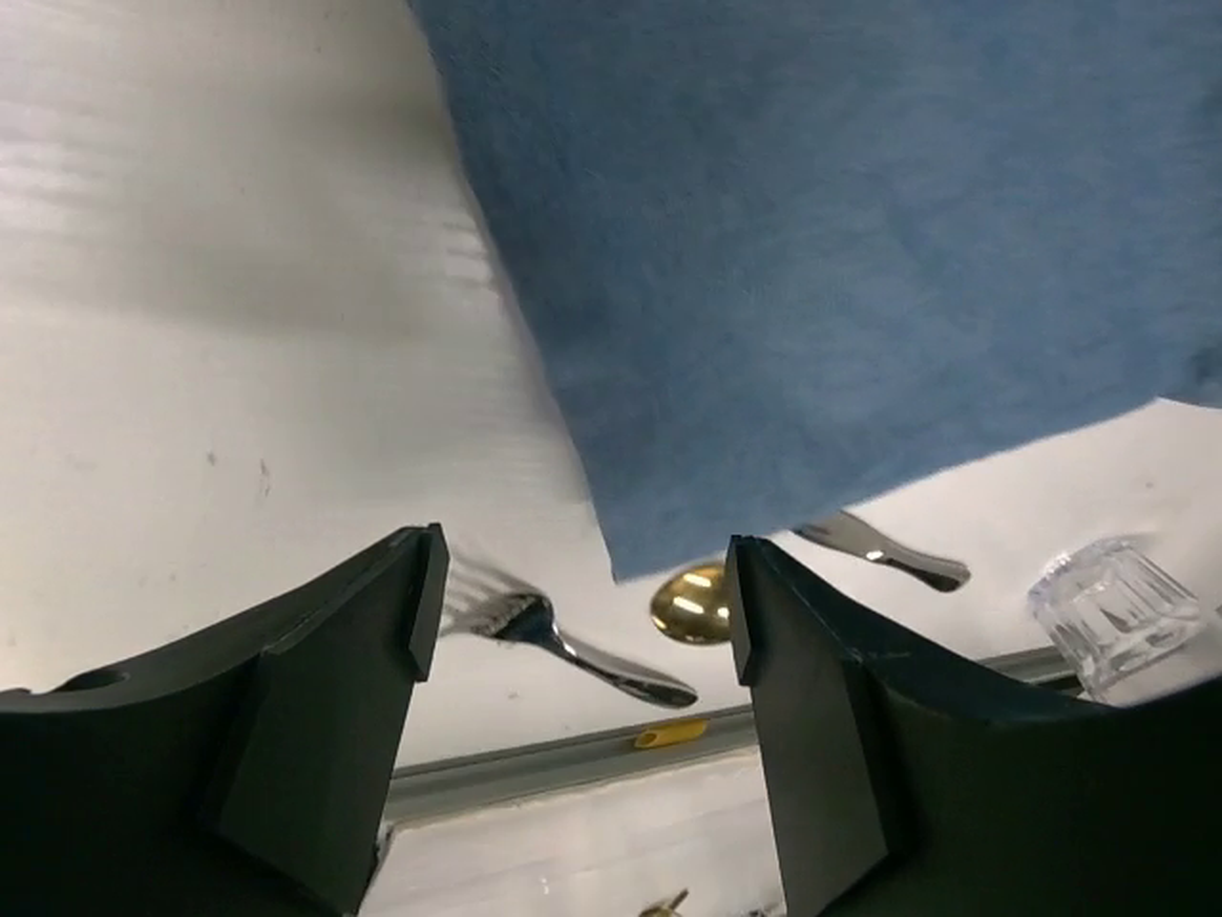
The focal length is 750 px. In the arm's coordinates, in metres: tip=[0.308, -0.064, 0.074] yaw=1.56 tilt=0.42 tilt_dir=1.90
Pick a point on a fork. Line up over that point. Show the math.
Fork: at (489, 602)
Going straight down, the gripper lands at: (499, 388)
Gap right in the picture ≈ -0.011 m
Gap up in the picture ≈ -0.091 m
Picture right, in the arm's axes = (cos(yaw), sin(yaw)) = (cos(1.56), sin(1.56)) = (0.011, 1.000)
Picture up, in the arm's axes = (-sin(yaw), cos(yaw)) = (-1.000, 0.011)
Move = gap right × picture right + gap up × picture up = -0.011 × (0.011, 1.000) + (-0.091) × (-1.000, 0.011) = (0.091, -0.012) m
Goal = tip + move = (0.308, -0.064) + (0.091, -0.012) = (0.399, -0.076) m
Length of the move = √(0.091² + (-0.012)²) = 0.092 m
Lined up to begin with (within 0.02 m)? 0.092 ≥ 0.02, so no
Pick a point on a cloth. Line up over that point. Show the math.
Cloth: at (837, 249)
Going straight down, the gripper lands at: (499, 388)
Gap right in the picture ≈ 0.088 m
Gap up in the picture ≈ 0.026 m
Picture right, in the arm's axes = (cos(yaw), sin(yaw)) = (cos(1.56), sin(1.56)) = (0.011, 1.000)
Picture up, in the arm's axes = (-sin(yaw), cos(yaw)) = (-1.000, 0.011)
Move = gap right × picture right + gap up × picture up = 0.088 × (0.011, 1.000) + 0.026 × (-1.000, 0.011) = (-0.025, 0.088) m
Goal = tip + move = (0.308, -0.064) + (-0.025, 0.088) = (0.283, 0.024) m
Length of the move = √((-0.025)² + 0.088²) = 0.091 m
Lined up to begin with (within 0.02 m)? 0.091 ≥ 0.02, so no
